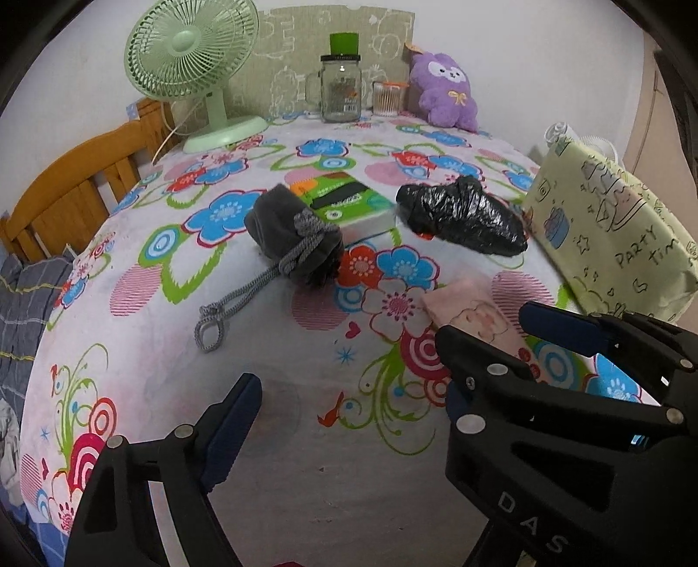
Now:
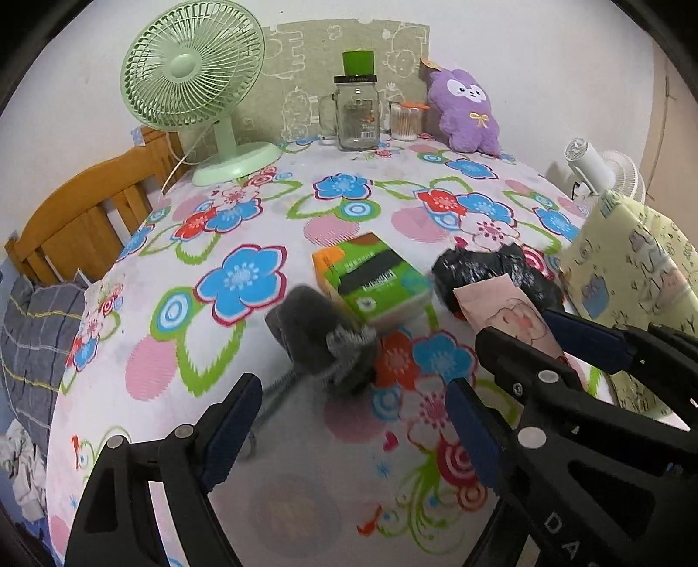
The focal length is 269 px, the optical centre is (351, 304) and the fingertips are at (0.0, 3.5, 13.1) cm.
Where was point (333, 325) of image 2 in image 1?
[300, 209]
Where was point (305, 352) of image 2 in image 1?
[274, 232]
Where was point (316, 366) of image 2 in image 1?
[285, 249]
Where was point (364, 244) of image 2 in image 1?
[336, 177]
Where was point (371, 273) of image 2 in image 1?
[340, 196]
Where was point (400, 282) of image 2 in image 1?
[365, 201]
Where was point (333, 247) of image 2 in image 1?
[308, 180]
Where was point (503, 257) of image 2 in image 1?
[460, 185]
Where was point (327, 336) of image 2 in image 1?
[294, 217]
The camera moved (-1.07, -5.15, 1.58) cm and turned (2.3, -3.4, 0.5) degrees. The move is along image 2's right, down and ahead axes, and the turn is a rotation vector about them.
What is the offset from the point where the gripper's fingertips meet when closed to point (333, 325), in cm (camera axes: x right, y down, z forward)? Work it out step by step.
Same point in image 1: (300, 209)
Lens distortion: small
Corrected for the turn = (300, 209) rotated by (-2.3, 3.4, -0.5) degrees = (316, 222)
Parallax in y = 222 - 325 = -103 px
Pixels from centre = 222 - 304 = -82 px
Depth = (focal length · move down - pixels from centre · move ahead) / parallax = (269 · (-5.15) - (-82) · 1.58) / (-103) = (-1385.35 - (-129.56)) / (-103) = -1255.79 / (-103) = 12.2 cm
Right of the camera = (x - centre x) · depth / focal length = (333 - 351) · 12.2 / 269 = -0.8 cm
Down from the camera = (y - centre y) · depth / focal length = (325 - 304) · 12.2 / 269 = 1.0 cm
From the fingertips = (right, down, depth) - fingertips = (-0.8, 1.0, 12.2) - (0.0, 3.5, 13.1) = (-0.8, -2.5, -0.9) cm
Would closing now pinch that exact spot? no
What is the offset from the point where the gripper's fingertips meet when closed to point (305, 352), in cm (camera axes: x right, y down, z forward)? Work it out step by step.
Same point in image 1: (274, 232)
Lens distortion: small
Corrected for the turn = (274, 232) rotated by (-2.3, 3.4, -0.5) degrees = (291, 245)
Parallax in y = 245 - 352 = -107 px
Pixels from centre = 245 - 304 = -59 px
Depth = (focal length · move down - pixels from centre · move ahead) / parallax = (269 · (-5.15) - (-59) · 1.58) / (-107) = (-1385.35 - (-93.22)) / (-107) = -1292.13 / (-107) = 12.1 cm
Right of the camera = (x - centre x) · depth / focal length = (305 - 351) · 12.1 / 269 = -2.1 cm
Down from the camera = (y - centre y) · depth / focal length = (352 - 304) · 12.1 / 269 = 2.2 cm
From the fingertips = (right, down, depth) - fingertips = (-2.1, 2.2, 12.1) - (0.0, 3.5, 13.1) = (-2.1, -1.3, -1.0) cm
Would closing now pinch that exact spot? maybe
